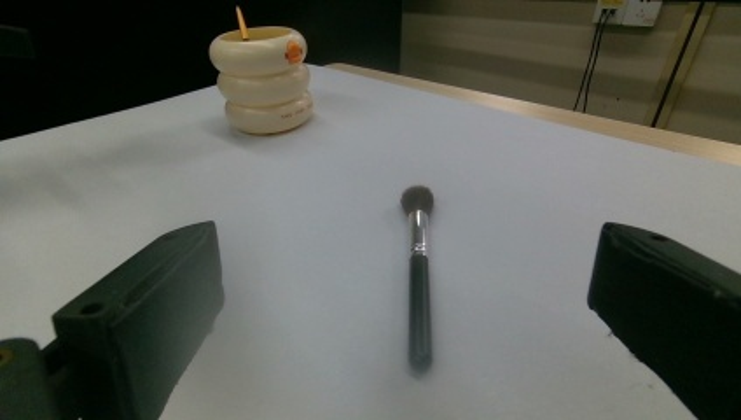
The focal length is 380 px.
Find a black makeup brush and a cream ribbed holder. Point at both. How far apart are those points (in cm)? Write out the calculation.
Black makeup brush: pixel (418, 195), depth ≈ 28.1 cm
Cream ribbed holder: pixel (263, 70), depth ≈ 38.1 cm
Gap in the image plane ≈ 19.3 cm
Depth gap = 38.1 − 28.1 = 10.0 cm
Total distance = √(gap in the image plane² + depth gap²) = √(19.3² + 10.0²) = 21.7 cm
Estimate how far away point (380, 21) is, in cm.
129.9
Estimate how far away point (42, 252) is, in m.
0.275
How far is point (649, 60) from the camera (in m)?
1.198
